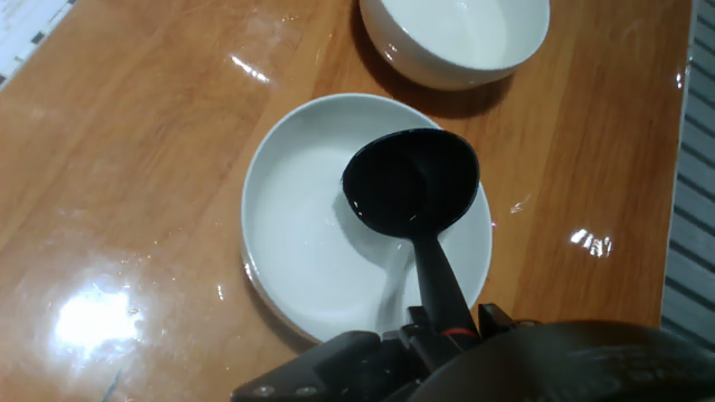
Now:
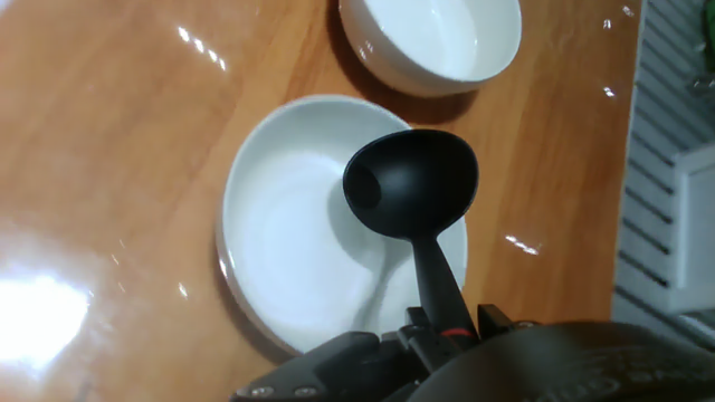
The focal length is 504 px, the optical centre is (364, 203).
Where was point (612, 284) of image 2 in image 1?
[663, 276]
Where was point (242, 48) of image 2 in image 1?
[267, 55]
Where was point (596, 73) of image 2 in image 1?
[642, 54]
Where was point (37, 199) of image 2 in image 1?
[79, 204]
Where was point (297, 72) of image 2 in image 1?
[321, 74]
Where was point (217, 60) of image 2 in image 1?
[244, 70]
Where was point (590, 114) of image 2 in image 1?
[637, 99]
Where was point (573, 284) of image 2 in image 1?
[620, 278]
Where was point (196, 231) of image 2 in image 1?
[224, 231]
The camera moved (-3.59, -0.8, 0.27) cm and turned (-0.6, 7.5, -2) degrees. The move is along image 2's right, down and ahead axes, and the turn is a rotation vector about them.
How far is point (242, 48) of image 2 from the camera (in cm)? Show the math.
Same point in image 1: (267, 55)
Lens distortion: small
Without the rotation = (267, 55) rotated by (0.6, -7.5, 2) degrees = (202, 39)
Disparity in x = 202 - 242 = -40 px
Pixels from centre = 202 - 364 = -162 px
Depth = (focal length * move right - pixels from centre * move ahead) / disparity = (504 * (-3.59) - (-162) * 0.27) / (-40) = (-1809.36 - (-43.74)) / (-40) = -1765.62 / (-40) = 44.1 cm
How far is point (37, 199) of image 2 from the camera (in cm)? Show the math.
Same point in image 1: (79, 204)
Lens distortion: small
Without the rotation = (79, 204) rotated by (0.6, -7.5, 2) degrees = (-15, 187)
Disparity in x = -15 - 37 = -52 px
Pixels from centre = -15 - 364 = -379 px
Depth = (focal length * move right - pixels from centre * move ahead) / disparity = (504 * (-3.59) - (-379) * 0.27) / (-52) = (-1809.36 - (-102.33)) / (-52) = -1707.03 / (-52) = 32.8 cm
